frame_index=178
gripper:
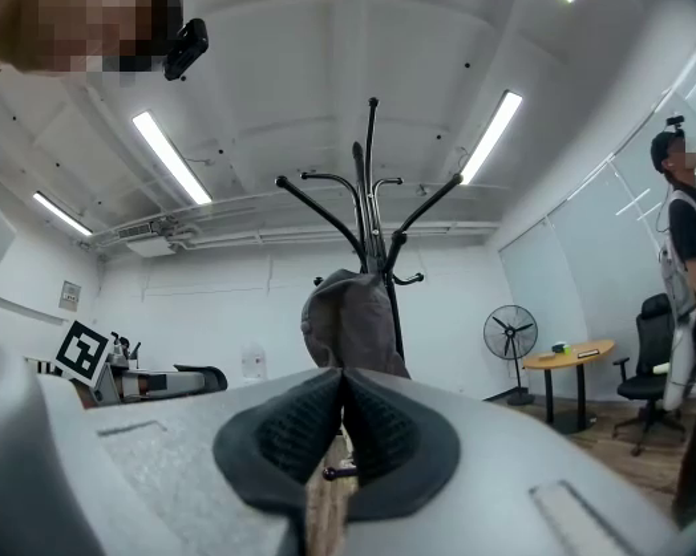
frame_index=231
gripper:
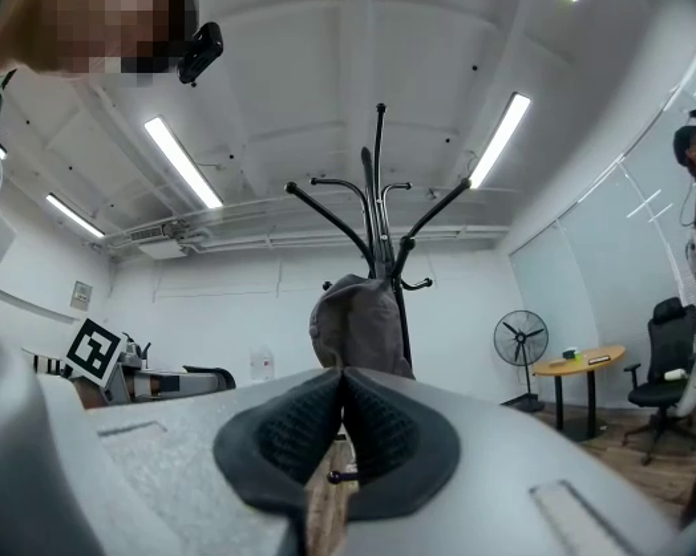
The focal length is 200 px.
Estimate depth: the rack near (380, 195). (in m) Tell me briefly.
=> The depth is 0.43 m.
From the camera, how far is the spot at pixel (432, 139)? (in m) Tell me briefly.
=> 2.47 m from the camera.
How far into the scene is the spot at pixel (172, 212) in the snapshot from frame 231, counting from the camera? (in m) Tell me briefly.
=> The camera is 2.83 m from the spot at pixel (172, 212) in the snapshot from frame 231.
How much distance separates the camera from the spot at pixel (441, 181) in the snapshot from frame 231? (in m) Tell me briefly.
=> Somewhere near 3.22 m.
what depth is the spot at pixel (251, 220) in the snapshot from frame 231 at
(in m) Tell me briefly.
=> Estimated at 3.16 m.
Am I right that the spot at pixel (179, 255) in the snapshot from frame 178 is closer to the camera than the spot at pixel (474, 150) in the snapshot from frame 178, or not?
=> nope
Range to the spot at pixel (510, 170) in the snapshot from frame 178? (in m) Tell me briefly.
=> About 2.42 m from the camera.
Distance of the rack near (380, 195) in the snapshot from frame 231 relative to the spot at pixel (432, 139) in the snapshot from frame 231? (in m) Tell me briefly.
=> 2.99 m
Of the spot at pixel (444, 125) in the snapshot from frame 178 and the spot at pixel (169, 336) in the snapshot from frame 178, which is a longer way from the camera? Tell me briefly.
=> I'd go with the spot at pixel (169, 336) in the snapshot from frame 178.
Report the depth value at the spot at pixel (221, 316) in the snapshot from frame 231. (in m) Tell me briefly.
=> Close to 2.89 m.
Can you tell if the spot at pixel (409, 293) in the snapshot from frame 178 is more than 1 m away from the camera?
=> yep
